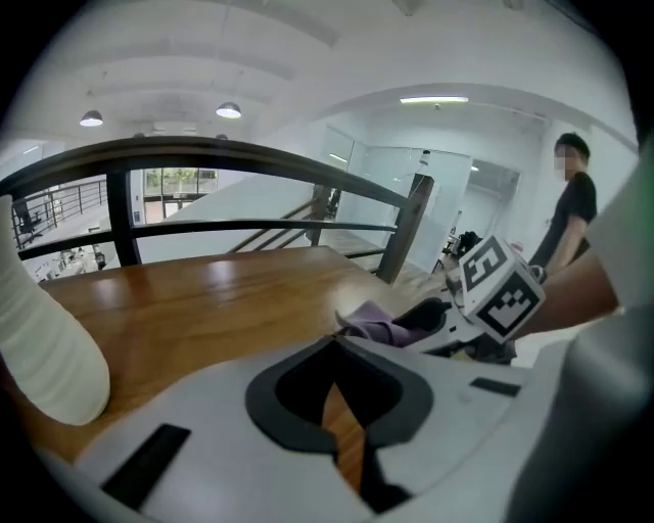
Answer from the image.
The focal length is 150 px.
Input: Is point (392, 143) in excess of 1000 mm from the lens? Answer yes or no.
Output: yes
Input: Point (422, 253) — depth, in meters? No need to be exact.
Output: The camera is 2.98 m from point (422, 253).
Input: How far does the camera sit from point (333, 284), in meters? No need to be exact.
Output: Maybe 0.38 m.
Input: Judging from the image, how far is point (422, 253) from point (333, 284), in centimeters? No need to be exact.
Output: approx 330 cm
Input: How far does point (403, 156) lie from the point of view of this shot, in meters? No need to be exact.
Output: Roughly 2.83 m.
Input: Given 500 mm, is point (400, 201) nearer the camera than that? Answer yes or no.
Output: no
